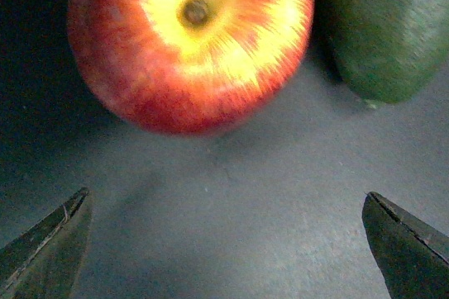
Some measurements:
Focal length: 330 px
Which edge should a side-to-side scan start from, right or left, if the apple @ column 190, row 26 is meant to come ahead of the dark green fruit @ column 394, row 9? left
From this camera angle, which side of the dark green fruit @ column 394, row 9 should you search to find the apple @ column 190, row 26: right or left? left
